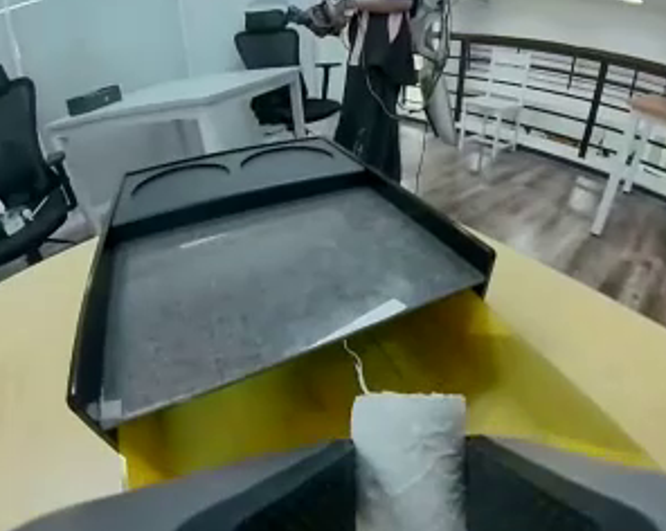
Give me the range from the camera to the point at x=583, y=57. Answer in feet. Tell me briefly. I'd estimate 6.3 ft.
Give me the range from the camera to the point at x=239, y=70. Answer in feet. Tell me briefly. I'd estimate 7.5 ft.
Give me the range from the camera to the point at x=149, y=158. Answer in feet. Tell me briefly. I'd estimate 7.2 ft.
Give me the range from the camera to the point at x=394, y=52. Answer in feet. Tell me briefly. I'd estimate 3.7 ft.
